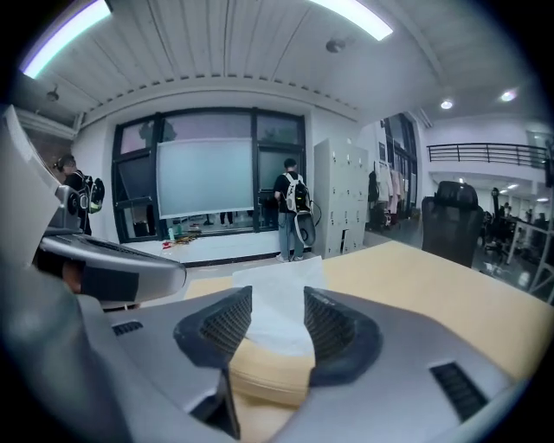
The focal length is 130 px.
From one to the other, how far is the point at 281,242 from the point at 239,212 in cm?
87.1

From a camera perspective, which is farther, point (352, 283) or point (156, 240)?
point (156, 240)

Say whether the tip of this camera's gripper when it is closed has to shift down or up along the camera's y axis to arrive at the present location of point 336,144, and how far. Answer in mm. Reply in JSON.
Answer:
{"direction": "up", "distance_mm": 1147}

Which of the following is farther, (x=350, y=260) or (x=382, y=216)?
(x=382, y=216)

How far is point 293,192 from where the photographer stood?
4.920 ft

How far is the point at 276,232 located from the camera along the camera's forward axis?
2.190m

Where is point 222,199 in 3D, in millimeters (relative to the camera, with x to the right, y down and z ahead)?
(-845, -393, 1947)

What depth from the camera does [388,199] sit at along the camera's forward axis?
2.104m

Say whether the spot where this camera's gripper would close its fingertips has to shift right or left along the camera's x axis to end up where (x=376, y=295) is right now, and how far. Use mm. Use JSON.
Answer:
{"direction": "right", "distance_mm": 266}

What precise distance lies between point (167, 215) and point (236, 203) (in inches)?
45.01

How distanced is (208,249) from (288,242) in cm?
110.7

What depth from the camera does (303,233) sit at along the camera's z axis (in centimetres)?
170.3

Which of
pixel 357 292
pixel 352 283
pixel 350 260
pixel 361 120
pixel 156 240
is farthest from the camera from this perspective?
pixel 361 120

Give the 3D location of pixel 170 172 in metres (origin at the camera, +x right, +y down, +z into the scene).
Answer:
(-1.631, -0.801, 1.616)

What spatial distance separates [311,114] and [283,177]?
1335mm

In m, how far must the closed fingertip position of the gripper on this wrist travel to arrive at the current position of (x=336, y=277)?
0.331

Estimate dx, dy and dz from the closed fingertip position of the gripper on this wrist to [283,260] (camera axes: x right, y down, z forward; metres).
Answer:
(0.116, 0.471, 1.730)

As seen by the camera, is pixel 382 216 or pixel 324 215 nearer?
pixel 324 215

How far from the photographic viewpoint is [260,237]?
2.005 meters

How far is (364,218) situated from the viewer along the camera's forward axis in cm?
194.0

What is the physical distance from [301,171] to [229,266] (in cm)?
192.8

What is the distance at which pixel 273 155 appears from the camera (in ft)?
6.572

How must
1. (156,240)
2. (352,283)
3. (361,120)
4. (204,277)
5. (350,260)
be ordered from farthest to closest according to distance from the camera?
(361,120), (156,240), (204,277), (350,260), (352,283)

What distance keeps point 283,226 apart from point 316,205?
0.664 m

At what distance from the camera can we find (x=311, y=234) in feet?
5.627

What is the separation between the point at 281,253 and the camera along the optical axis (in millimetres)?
1823

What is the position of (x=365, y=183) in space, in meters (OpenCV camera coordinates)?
(1.437, -0.651, 1.806)
